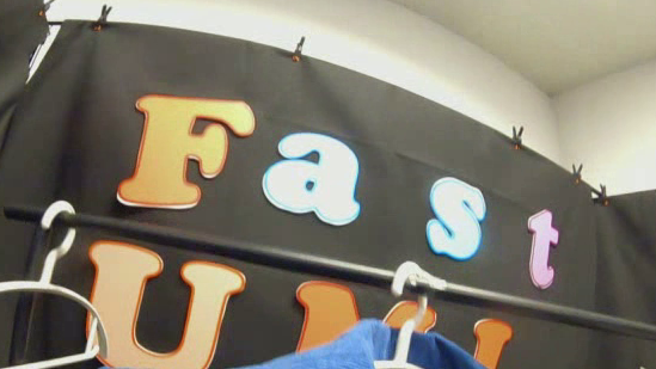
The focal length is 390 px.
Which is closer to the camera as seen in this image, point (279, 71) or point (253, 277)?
point (253, 277)

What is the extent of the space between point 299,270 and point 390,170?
0.674m

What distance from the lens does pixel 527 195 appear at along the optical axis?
1059mm

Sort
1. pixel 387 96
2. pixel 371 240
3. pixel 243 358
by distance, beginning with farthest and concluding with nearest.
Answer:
1. pixel 387 96
2. pixel 371 240
3. pixel 243 358

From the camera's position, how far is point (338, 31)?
121.3 cm

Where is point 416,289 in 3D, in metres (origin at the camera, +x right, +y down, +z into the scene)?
(0.075, 0.093, 0.297)

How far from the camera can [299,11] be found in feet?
3.937

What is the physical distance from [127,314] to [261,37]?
91.0cm

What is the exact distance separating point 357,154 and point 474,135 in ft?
1.401

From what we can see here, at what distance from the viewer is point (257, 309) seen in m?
0.678

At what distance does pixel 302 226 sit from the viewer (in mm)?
793

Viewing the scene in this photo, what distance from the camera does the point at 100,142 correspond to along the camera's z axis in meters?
0.717

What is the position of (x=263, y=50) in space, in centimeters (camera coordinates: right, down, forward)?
(-15.1, -42.1, 97.6)

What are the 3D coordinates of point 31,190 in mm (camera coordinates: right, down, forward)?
(-603, -27, 627)

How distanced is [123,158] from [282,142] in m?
0.349

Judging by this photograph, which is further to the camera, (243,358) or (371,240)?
(371,240)

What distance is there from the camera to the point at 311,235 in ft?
2.593

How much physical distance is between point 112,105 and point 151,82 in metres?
0.111

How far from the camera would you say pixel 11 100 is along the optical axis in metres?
0.655

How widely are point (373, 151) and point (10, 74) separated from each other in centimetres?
90.0

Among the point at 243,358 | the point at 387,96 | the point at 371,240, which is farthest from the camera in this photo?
the point at 387,96

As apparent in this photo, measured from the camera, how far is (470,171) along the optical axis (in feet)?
3.403

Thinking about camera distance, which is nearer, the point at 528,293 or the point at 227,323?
the point at 227,323
